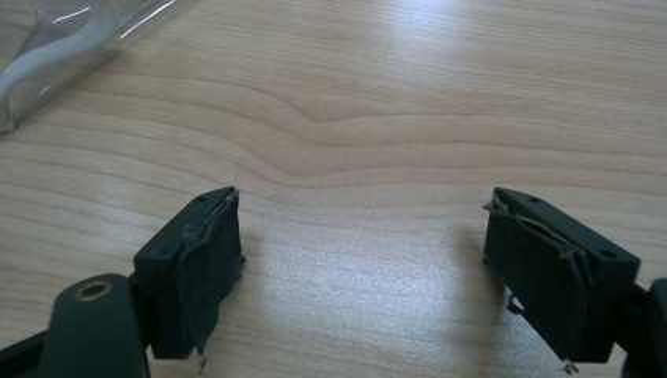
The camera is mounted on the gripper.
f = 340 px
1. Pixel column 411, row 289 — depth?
~10.4 centimeters
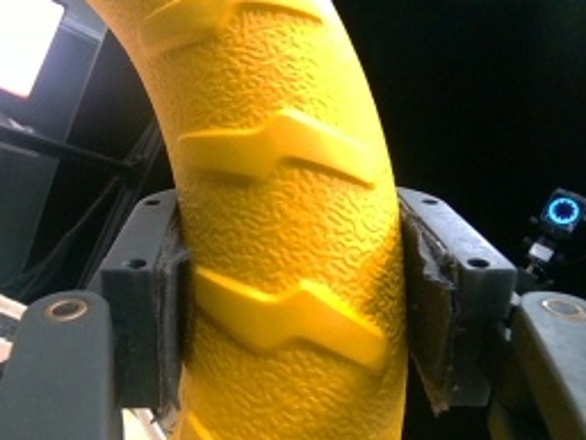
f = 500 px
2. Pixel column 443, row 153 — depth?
~118.6 centimeters
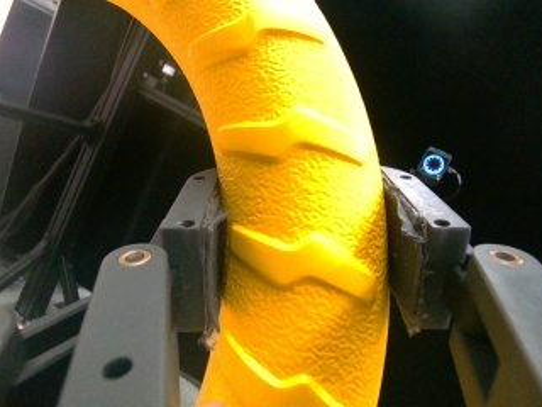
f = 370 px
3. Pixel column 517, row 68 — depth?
~90.7 centimeters
